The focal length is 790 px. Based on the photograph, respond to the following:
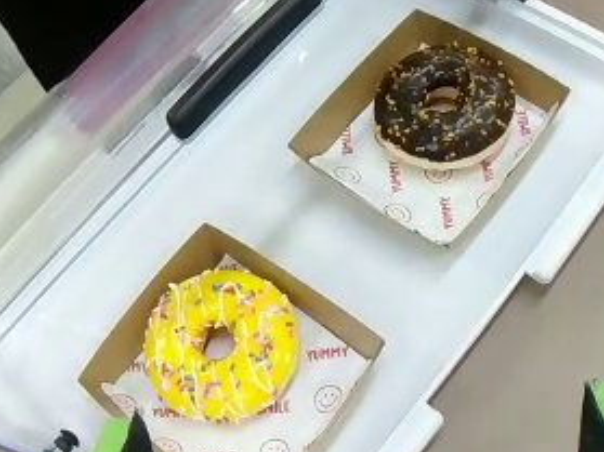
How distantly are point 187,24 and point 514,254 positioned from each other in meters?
0.248

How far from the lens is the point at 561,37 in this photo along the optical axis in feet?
1.699

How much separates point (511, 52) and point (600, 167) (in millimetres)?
120

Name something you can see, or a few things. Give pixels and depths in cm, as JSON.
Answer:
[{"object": "yellow donut", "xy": [221, 340], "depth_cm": 48.9}]

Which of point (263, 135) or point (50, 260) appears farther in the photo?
point (263, 135)

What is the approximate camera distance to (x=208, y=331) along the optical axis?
479 millimetres

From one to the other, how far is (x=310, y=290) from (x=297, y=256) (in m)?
0.043

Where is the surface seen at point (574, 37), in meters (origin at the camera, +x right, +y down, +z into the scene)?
(0.191, -0.131, 0.515)

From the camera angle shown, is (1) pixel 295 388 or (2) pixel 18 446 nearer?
(2) pixel 18 446

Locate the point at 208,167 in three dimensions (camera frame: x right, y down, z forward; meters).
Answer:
(-0.066, -0.041, 0.548)

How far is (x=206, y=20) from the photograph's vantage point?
1.190ft

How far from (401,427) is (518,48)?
0.933 ft

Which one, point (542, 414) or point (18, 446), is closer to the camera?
point (18, 446)

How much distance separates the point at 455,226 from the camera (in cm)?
49.3

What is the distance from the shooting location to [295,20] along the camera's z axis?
0.350 meters

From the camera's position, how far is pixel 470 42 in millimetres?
527

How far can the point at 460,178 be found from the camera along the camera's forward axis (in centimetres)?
50.6

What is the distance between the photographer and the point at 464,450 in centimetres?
43.7
